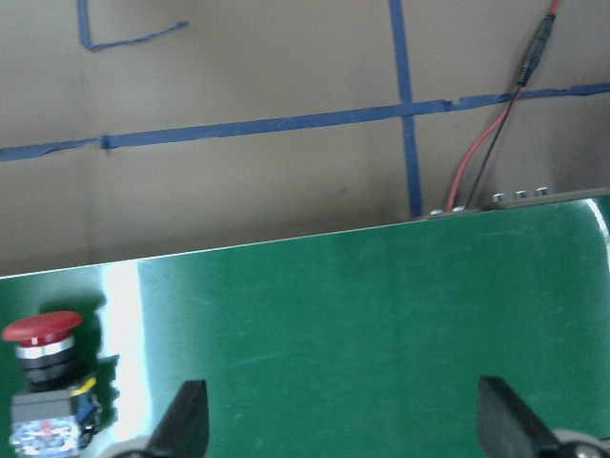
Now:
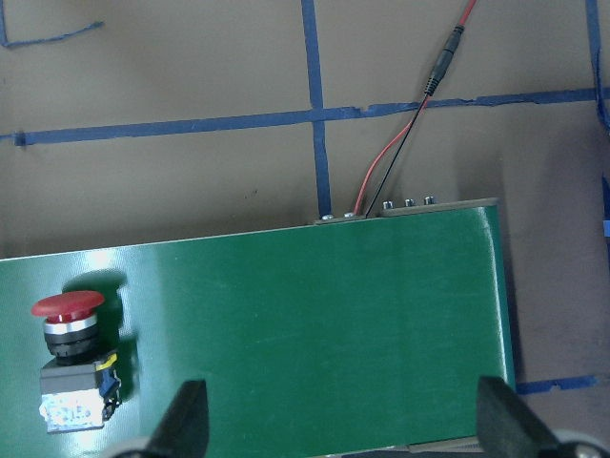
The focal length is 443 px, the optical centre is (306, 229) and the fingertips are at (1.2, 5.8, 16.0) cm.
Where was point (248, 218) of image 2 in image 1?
[336, 218]
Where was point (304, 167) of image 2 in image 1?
[394, 164]
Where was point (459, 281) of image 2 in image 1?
[568, 280]
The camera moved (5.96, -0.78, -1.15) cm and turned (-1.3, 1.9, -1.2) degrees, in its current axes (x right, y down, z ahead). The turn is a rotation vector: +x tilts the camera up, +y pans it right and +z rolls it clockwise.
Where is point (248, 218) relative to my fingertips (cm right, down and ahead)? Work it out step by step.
Same point in image 1: (336, 218)
Lens distortion: small
With the camera's turn undone = (336, 218) rotated by (1.3, -1.9, 1.2) degrees = (322, 208)
Disparity in x = 322 - 248 = 74 px
Pixels from centre = 322 - 306 = 16 px
Depth = (focal length × move right - pixels from centre × move ahead) / disparity = (443 × 5.96 - 16 × (-1.15)) / 74 = (2640.28 - (-18.4)) / 74 = 2658.68 / 74 = 35.9 cm
Right of the camera = (x - centre x) × depth / focal length = (248 - 306) × 35.9 / 443 = -4.7 cm
Down from the camera = (y - centre y) × depth / focal length = (218 - 229) × 35.9 / 443 = -0.9 cm
From the fingertips = (right, down, depth) - fingertips = (-4.7, -0.9, 35.9) - (1.2, 5.8, 16.0) = (-5.9, -6.7, 19.9) cm
Between the fingers? no
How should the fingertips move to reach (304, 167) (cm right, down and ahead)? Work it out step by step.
Same point in image 1: (394, 164)
Lens distortion: small
With the camera's turn undone = (394, 164) rotated by (1.3, -1.9, 1.2) degrees = (381, 156)
Disparity in x = 381 - 304 = 77 px
Pixels from centre = 381 - 306 = 75 px
Depth = (focal length × move right - pixels from centre × move ahead) / disparity = (443 × 5.96 - 75 × (-1.15)) / 77 = (2640.28 - (-86.25)) / 77 = 2726.53 / 77 = 35.4 cm
Right of the camera = (x - centre x) × depth / focal length = (304 - 306) × 35.4 / 443 = -0.2 cm
Down from the camera = (y - centre y) × depth / focal length = (167 - 229) × 35.4 / 443 = -5.0 cm
From the fingertips = (right, down, depth) - fingertips = (-0.2, -5.0, 35.4) - (1.2, 5.8, 16.0) = (-1.4, -10.8, 19.4) cm
Between the fingers? no
